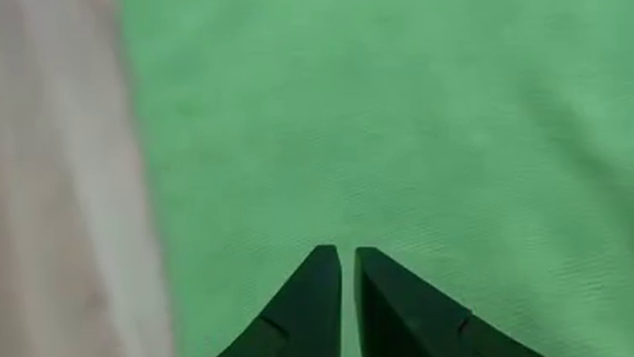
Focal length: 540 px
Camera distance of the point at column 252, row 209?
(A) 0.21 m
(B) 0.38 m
A
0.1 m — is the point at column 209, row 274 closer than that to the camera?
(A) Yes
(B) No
B
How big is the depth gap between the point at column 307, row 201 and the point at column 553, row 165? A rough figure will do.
0.03 m.
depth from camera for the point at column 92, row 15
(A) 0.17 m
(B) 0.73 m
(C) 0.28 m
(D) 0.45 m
C
